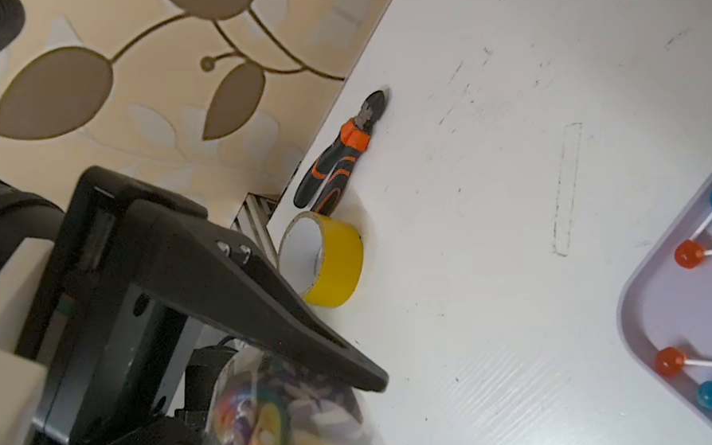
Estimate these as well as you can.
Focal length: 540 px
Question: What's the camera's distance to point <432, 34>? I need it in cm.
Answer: 53.6 centimetres or so.

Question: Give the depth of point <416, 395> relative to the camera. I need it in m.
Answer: 0.449 metres.

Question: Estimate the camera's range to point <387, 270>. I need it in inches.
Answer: 20.1 inches.

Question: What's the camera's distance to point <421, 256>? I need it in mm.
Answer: It's 482 millimetres away.

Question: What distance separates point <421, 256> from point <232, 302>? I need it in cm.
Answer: ~35.8 centimetres

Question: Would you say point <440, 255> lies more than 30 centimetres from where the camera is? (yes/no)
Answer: Yes.

